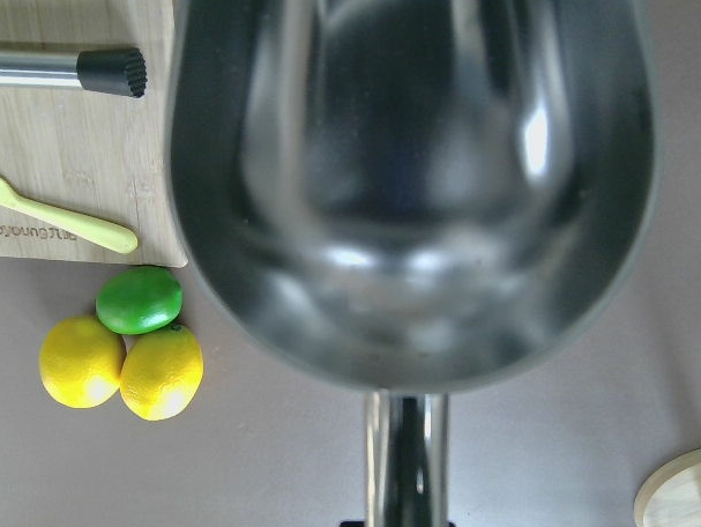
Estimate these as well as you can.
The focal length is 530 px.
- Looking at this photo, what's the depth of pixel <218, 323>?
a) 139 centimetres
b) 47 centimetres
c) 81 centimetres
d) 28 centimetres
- b
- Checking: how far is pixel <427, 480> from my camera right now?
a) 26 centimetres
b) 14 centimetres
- b
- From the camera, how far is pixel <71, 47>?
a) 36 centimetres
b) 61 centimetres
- a
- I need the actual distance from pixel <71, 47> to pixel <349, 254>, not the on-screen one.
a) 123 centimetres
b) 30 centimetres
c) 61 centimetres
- b
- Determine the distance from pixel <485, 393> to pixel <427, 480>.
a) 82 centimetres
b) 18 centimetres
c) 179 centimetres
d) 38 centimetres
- d
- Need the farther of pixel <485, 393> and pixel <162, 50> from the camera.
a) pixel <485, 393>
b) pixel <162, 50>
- a
